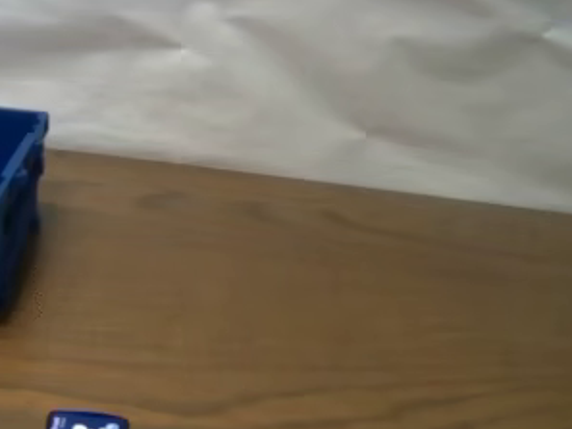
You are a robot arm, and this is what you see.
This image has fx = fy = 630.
distance from the surface at x=524, y=239 to the surface at x=176, y=331 ... 37.9 centimeters.
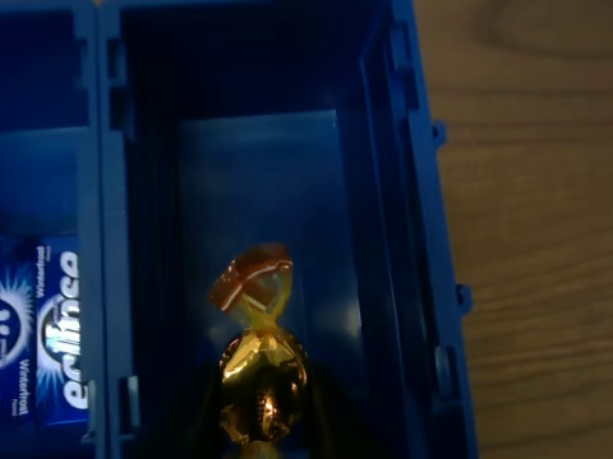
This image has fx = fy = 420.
distance from the surface at x=15, y=325 to the surface at x=110, y=355 ... 7.6 centimeters.
